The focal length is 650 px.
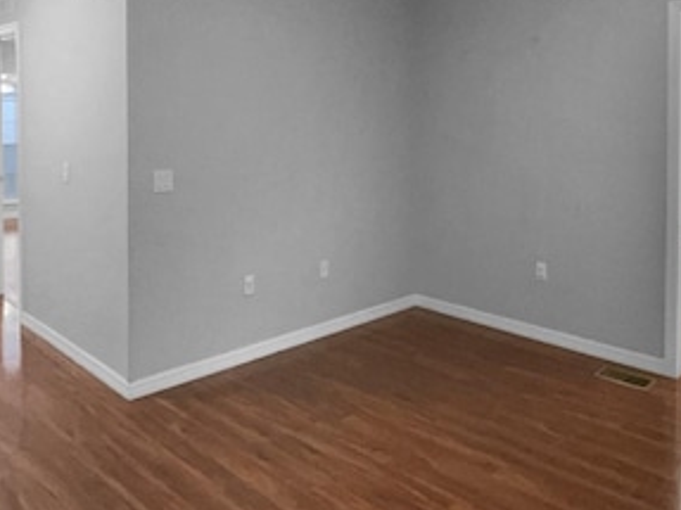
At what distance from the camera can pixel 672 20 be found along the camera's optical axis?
3516mm

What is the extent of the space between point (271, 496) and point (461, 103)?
3020mm

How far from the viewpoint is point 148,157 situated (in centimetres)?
344

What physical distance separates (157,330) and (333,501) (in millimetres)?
1458

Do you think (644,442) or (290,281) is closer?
(644,442)

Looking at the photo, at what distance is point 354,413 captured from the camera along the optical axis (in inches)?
136

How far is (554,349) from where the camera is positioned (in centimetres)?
434

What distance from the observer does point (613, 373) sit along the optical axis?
3.94m

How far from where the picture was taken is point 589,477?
2.90 metres

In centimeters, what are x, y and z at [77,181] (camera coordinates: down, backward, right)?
(-47, -386, -159)

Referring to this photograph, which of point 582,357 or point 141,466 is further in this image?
point 582,357

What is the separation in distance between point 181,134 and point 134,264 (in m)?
0.76

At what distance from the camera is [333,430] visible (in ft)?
10.8

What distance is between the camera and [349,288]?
15.5ft

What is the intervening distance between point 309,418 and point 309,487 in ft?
1.97

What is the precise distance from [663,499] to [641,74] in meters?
2.28

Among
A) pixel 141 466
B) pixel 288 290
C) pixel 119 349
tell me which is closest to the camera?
pixel 141 466

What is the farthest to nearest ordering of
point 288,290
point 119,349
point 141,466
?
point 288,290
point 119,349
point 141,466

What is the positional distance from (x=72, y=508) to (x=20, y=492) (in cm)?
28

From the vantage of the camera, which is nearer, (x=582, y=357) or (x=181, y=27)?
(x=181, y=27)

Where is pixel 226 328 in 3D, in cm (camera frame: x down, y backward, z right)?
(40, -400, -69)

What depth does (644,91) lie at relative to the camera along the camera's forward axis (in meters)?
3.71

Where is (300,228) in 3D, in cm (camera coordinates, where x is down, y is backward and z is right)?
(-20, -431, -27)
